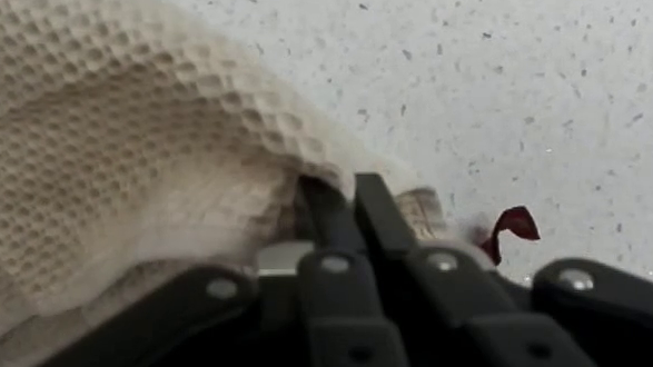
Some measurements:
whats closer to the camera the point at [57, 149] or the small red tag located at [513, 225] The point at [57, 149].
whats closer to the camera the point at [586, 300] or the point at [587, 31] The point at [586, 300].
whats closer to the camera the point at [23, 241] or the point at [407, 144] The point at [23, 241].
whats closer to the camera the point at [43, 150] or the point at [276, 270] The point at [276, 270].
